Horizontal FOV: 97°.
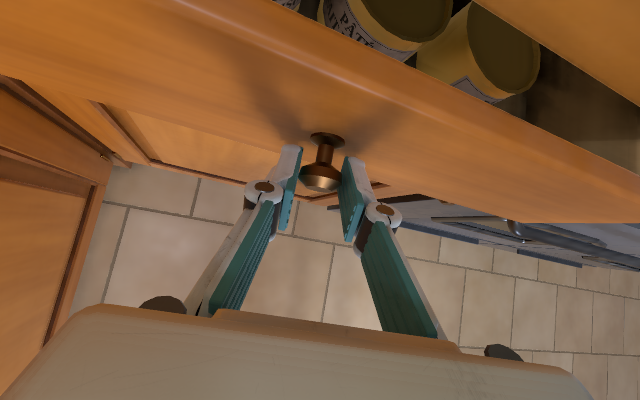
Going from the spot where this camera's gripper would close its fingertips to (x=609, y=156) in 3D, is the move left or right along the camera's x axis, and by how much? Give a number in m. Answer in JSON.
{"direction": "right", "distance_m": 0.244}

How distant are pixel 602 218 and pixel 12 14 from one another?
1.292 feet

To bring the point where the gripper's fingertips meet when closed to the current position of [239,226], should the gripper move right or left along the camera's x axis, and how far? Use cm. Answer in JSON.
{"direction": "left", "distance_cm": 3.1}

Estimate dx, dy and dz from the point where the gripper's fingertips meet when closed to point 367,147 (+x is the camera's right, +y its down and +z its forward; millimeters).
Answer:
(29, -21, 6)

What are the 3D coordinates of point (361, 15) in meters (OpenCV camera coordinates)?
(0.027, -0.121, 0.187)

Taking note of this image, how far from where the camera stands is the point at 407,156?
0.596 ft

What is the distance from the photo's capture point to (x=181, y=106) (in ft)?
0.547

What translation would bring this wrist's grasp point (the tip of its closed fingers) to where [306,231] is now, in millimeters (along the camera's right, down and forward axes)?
(-48, 123, 835)

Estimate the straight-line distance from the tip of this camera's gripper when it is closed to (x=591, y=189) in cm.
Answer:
17.2

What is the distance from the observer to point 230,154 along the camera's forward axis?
0.480m

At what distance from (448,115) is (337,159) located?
96 millimetres

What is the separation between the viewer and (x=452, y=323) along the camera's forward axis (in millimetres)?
1221

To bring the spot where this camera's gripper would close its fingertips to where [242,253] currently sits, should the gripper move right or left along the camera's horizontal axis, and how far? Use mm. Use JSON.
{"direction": "left", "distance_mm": 25}

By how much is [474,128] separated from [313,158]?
0.385 ft

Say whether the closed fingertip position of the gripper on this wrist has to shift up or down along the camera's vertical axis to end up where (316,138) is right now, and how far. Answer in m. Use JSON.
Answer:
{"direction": "up", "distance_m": 0.025}

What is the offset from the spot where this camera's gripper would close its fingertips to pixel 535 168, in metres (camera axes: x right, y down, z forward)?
(0.123, -0.006, -0.008)

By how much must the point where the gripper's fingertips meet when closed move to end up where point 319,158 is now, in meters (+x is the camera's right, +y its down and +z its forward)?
(0.000, -0.013, -0.001)

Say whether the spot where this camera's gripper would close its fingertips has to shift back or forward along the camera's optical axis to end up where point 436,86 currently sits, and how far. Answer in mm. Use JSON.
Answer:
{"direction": "back", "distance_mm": 45}

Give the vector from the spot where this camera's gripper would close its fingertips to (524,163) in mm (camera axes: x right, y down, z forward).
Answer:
(114, -9, -12)

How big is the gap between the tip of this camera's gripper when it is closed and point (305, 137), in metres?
0.031
